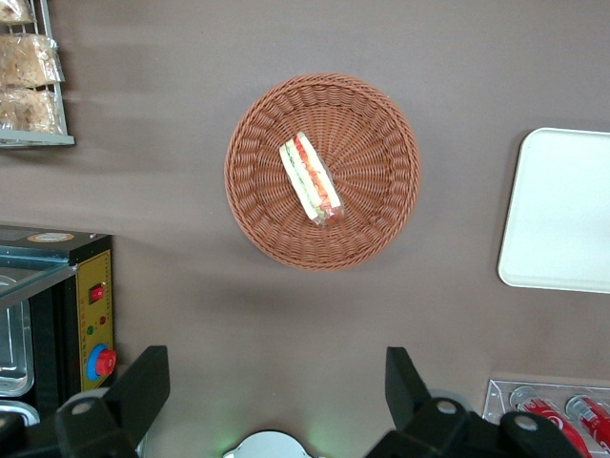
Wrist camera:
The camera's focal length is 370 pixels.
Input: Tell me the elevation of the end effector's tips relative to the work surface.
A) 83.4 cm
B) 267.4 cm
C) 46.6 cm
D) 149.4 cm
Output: C
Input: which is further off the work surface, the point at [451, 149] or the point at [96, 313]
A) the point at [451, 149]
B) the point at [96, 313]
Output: B
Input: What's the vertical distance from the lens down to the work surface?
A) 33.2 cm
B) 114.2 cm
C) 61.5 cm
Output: C
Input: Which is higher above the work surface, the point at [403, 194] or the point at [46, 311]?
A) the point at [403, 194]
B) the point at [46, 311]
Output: B
